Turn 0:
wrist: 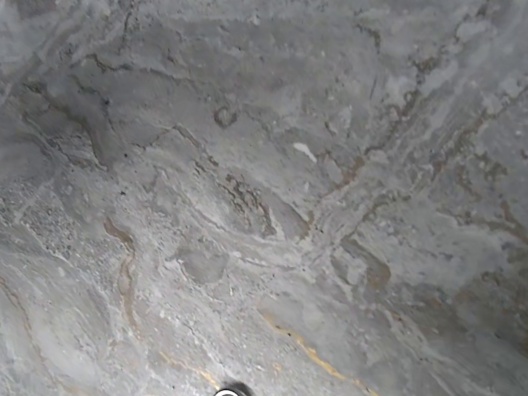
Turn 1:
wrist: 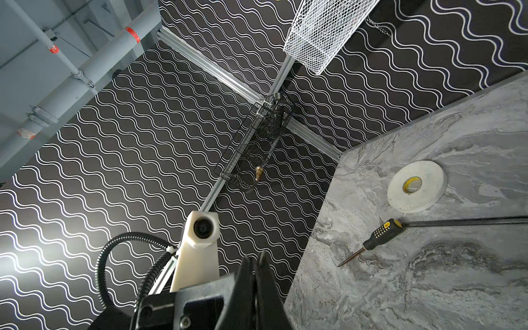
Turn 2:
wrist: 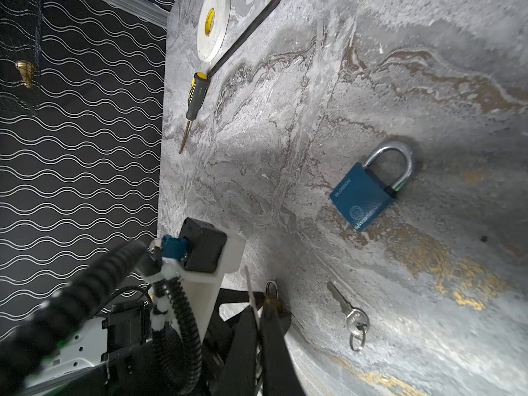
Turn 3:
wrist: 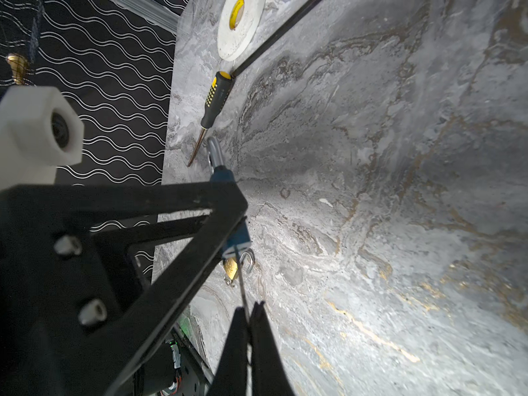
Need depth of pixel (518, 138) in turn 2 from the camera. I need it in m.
0.116 meters from the camera.
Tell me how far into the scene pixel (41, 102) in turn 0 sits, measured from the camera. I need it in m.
Depth: 0.311 meters.
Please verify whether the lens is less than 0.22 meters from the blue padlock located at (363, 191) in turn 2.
yes
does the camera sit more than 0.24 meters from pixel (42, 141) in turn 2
yes
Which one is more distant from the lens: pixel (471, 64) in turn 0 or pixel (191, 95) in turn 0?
Pixel (191, 95) in turn 0 is the more distant one.
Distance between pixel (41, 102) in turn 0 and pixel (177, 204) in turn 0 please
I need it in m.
It comes to 0.147 meters.
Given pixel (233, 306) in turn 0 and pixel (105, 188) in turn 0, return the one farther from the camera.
Pixel (105, 188) in turn 0 is the farther one.
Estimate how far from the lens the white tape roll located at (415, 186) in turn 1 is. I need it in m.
The white tape roll located at (415, 186) in turn 1 sits about 0.405 meters away.
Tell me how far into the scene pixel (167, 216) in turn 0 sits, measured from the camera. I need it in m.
Pixel (167, 216) in turn 0 sits about 0.254 meters away.
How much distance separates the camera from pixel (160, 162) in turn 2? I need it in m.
Maybe 0.734 meters.
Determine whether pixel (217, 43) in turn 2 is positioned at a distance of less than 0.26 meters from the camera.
no
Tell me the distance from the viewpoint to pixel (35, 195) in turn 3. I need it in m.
Depth: 0.064 meters.
